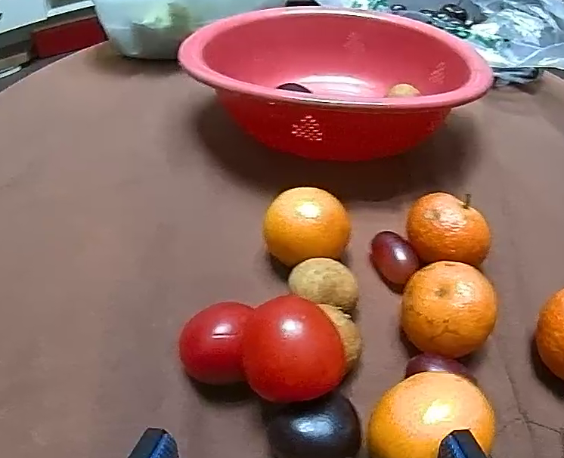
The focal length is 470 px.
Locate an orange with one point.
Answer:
(430, 433)

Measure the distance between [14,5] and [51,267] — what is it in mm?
1976

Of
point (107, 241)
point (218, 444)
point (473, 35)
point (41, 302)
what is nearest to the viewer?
point (218, 444)

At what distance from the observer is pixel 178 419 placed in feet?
0.499

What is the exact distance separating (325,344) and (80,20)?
218.0cm

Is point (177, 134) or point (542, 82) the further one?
point (542, 82)

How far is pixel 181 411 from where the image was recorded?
0.508ft

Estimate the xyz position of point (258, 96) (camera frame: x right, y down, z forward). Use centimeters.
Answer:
(-1.2, -6.5, 22.3)

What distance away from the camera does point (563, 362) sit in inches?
5.86

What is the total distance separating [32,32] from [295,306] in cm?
225.9

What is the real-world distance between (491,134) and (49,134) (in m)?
0.328

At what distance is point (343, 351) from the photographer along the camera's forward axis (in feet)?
0.443

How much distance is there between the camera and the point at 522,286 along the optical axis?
201 millimetres

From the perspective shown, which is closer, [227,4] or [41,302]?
[41,302]

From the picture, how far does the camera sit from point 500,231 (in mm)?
232

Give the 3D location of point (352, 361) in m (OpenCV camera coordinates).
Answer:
(0.025, 0.046, 0.156)

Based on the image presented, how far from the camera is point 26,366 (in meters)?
0.169

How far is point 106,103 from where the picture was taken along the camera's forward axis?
0.355 metres
